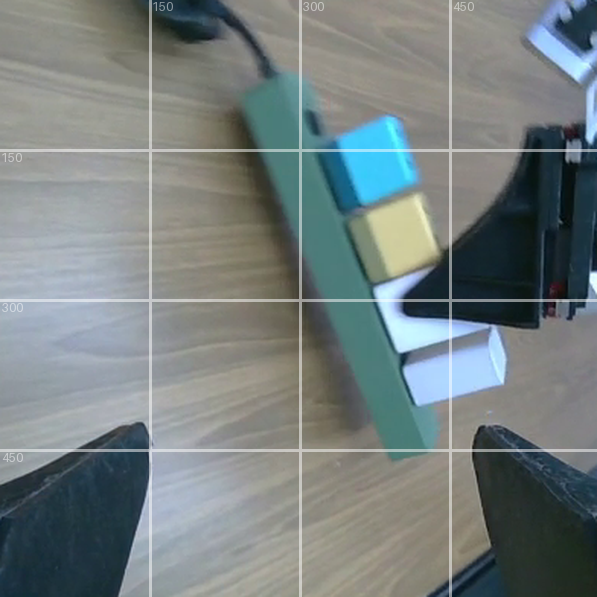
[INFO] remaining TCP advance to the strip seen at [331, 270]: 18.5 centimetres
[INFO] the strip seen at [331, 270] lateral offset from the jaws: right: 0.5 centimetres
